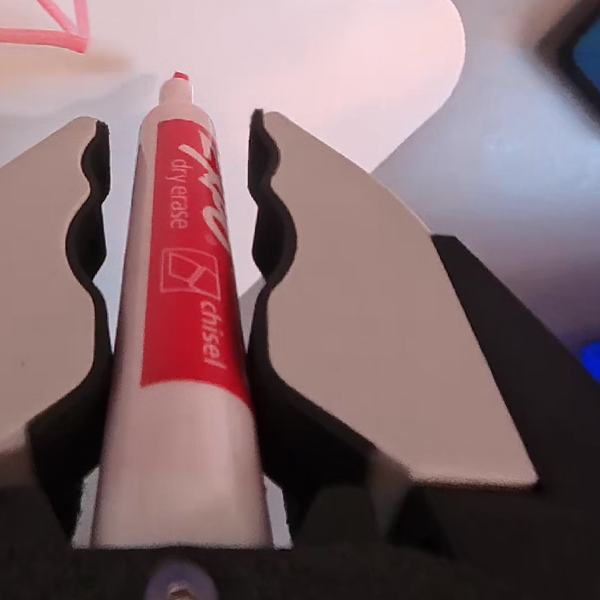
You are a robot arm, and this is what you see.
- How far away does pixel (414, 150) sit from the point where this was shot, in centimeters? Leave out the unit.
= 19.1
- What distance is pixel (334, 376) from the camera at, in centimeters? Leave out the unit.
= 7.8
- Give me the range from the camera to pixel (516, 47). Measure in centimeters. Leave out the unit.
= 18.7
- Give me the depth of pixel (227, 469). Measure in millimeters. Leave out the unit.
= 69
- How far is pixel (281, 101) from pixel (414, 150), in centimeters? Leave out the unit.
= 4.4
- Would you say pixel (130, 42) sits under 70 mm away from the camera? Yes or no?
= no
